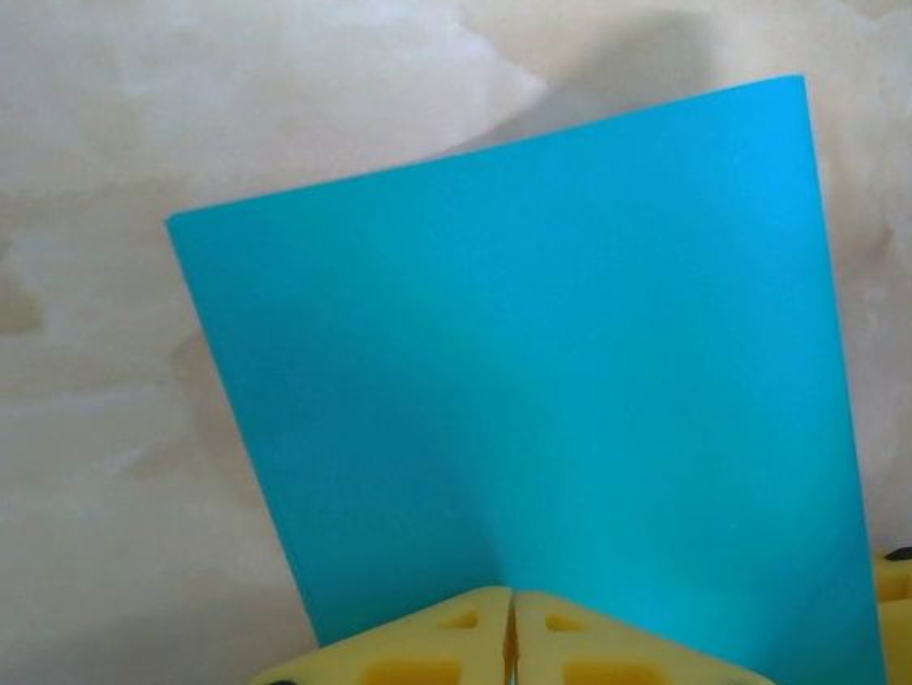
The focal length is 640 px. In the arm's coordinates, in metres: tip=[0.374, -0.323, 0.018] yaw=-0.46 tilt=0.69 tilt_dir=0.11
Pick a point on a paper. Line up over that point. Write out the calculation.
Paper: at (542, 362)
Spot straight below the gripper: (504, 611)
Gap right in the picture ≈ 0.000 m
Gap up in the picture ≈ 0.038 m
Picture right, in the arm's axes = (cos(yaw), sin(yaw)) = (cos(-0.46), sin(-0.46)) = (0.896, -0.444)
Picture up, in the arm's axes = (-sin(yaw), cos(yaw)) = (0.444, 0.896)
Move = gap right × picture right + gap up × picture up = 0.000 × (0.896, -0.444) + 0.038 × (0.444, 0.896) = (0.017, 0.034) m
New position = tip + move = (0.374, -0.323) + (0.017, 0.034) = (0.391, -0.289) m
Distance to move = √(0.017² + 0.034²) = 0.038 m
Lined up before moving (within 0.02 m)? 0.038 ≥ 0.02, so no
